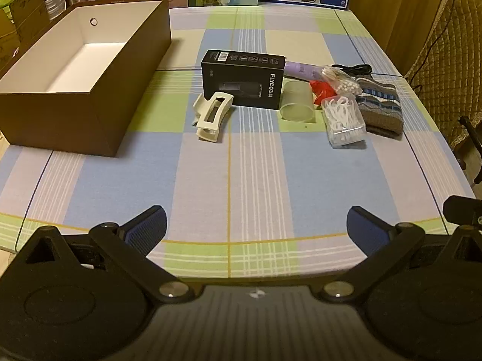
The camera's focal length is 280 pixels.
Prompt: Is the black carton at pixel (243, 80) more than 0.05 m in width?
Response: Yep

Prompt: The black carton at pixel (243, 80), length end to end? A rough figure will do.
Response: 0.12 m

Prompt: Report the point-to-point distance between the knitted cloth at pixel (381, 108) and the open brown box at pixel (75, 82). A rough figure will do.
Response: 0.58 m

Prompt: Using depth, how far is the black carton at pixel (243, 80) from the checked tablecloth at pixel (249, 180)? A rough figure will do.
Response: 0.16 m

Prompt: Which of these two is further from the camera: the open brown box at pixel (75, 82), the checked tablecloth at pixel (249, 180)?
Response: The open brown box

